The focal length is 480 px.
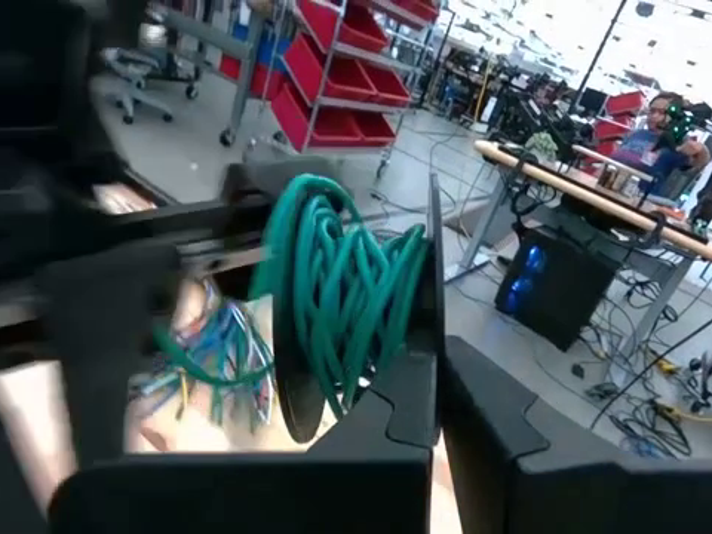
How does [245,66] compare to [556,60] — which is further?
[556,60]

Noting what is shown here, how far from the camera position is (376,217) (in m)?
3.137

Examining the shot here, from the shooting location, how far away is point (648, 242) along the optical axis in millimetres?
2069

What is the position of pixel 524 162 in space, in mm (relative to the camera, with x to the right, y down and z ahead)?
(789, -489, 2191)

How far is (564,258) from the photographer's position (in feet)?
7.513

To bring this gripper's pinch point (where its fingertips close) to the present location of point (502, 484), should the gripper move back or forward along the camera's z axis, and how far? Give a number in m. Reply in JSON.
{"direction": "back", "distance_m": 0.046}

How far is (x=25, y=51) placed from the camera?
0.098m

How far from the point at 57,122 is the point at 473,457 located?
0.112 meters

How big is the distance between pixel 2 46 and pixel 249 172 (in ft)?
0.210

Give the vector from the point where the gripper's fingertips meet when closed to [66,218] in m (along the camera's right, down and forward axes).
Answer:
(-0.084, -0.030, 0.005)

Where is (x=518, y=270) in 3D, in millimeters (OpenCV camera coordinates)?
(860, 20, 2477)

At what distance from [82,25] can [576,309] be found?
2.512 m

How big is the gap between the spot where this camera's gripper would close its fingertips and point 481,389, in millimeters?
33

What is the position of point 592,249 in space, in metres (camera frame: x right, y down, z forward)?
(1.155, -0.083, 2.257)

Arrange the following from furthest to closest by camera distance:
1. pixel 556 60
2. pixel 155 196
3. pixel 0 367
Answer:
pixel 556 60, pixel 155 196, pixel 0 367

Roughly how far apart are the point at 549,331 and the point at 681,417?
27.36 inches

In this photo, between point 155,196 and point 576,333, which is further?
point 576,333

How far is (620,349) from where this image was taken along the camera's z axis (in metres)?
2.418

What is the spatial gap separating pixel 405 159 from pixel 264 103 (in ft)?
5.658

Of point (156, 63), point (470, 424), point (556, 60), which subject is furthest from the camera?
point (556, 60)

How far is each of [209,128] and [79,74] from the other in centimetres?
382.3

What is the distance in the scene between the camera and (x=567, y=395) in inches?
78.26

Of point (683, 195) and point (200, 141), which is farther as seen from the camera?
point (200, 141)

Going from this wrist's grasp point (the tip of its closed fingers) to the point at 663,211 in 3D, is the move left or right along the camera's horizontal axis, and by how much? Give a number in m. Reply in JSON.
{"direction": "right", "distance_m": 1.354}

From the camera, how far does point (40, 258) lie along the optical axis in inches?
4.45

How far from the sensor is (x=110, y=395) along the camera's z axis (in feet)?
0.334

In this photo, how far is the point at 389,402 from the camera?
0.070 metres
